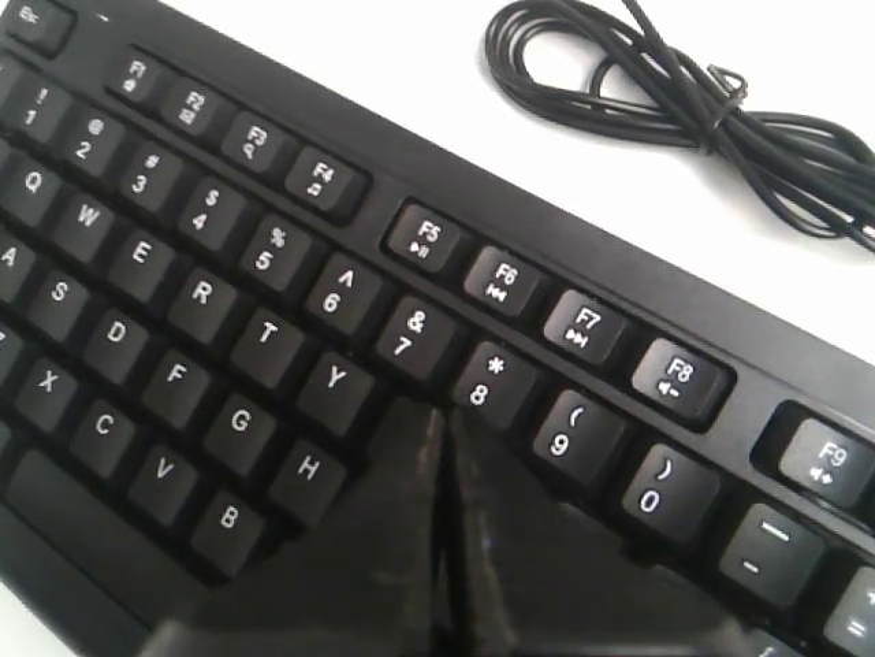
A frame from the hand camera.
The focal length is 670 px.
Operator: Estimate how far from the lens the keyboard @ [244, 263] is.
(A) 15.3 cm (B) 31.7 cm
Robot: A
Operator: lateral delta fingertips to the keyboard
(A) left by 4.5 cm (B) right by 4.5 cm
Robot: A
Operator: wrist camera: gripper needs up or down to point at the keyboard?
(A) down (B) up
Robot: B
